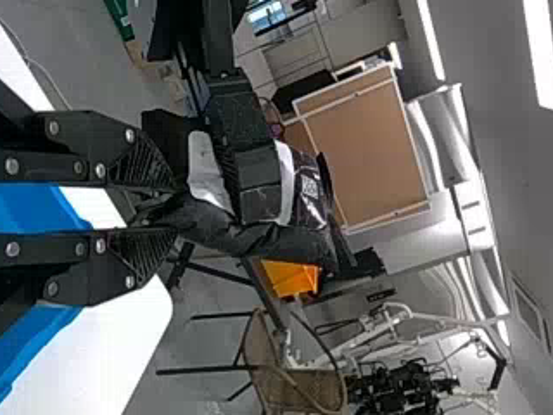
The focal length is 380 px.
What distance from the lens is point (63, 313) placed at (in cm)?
42.4

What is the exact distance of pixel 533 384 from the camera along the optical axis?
514.3cm

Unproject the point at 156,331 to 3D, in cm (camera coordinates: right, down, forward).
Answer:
(-21.6, 22.3, 68.4)

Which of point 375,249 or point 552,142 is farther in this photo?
point 375,249

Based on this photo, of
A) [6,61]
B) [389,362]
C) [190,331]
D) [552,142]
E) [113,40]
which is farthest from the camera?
[389,362]

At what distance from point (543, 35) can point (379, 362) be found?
3592 mm

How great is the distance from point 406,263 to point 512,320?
1.749 meters

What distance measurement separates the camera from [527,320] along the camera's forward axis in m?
4.703

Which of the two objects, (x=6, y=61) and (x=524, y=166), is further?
(x=524, y=166)

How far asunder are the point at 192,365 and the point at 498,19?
12.379 feet

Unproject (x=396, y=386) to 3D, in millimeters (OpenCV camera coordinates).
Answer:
(882, 1315, 2706)

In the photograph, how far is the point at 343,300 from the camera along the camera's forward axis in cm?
508.5

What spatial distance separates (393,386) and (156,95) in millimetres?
2865

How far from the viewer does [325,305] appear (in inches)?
201.50

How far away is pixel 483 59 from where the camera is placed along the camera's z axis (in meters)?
3.773

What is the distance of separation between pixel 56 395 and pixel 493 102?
4.417 meters

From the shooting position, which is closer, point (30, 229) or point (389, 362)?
point (30, 229)

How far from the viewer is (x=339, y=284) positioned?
5185 mm

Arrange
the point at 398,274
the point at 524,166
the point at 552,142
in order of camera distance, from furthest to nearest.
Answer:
1. the point at 398,274
2. the point at 524,166
3. the point at 552,142

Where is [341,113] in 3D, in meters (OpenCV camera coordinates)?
(0.595, -0.861, 3.405)

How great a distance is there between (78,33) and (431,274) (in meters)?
4.730

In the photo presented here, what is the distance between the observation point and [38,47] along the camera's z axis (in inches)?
76.84

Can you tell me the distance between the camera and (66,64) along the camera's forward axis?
2.116 metres
